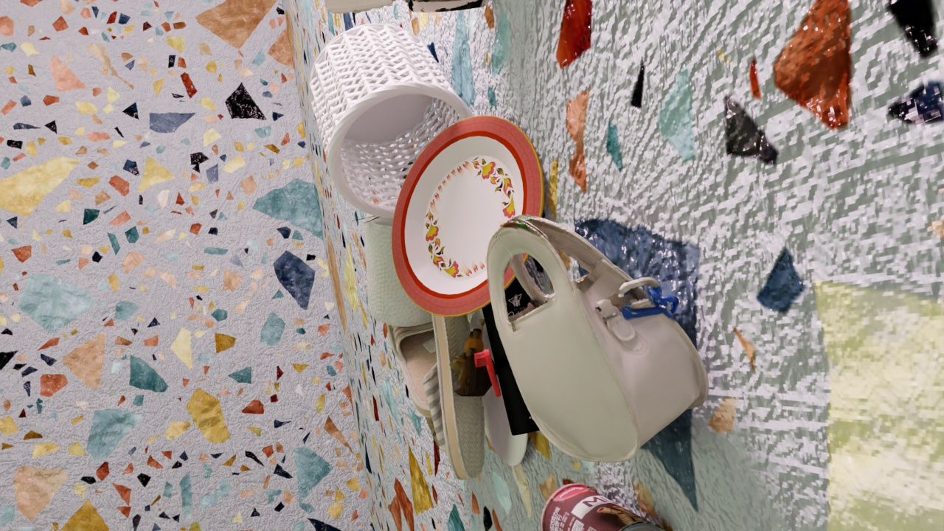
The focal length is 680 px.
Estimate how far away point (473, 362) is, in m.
0.830
